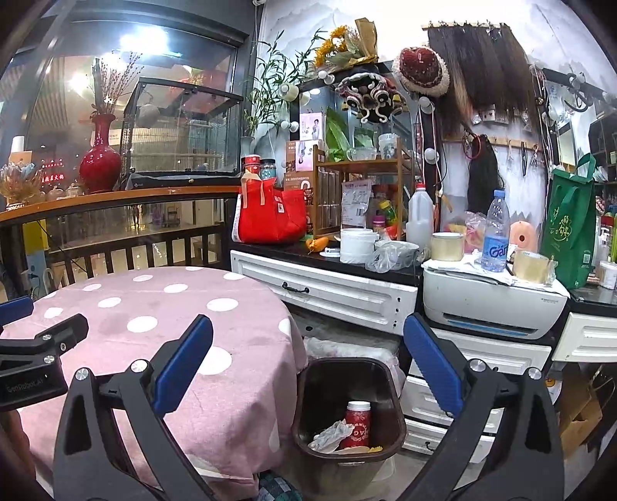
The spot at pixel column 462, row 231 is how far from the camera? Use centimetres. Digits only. 60
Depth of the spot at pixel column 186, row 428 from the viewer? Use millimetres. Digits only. 170
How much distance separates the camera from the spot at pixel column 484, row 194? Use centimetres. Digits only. 66
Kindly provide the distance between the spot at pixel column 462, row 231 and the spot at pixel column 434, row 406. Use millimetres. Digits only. 543
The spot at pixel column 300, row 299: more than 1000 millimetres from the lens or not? No.
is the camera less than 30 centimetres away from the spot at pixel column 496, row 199 No.
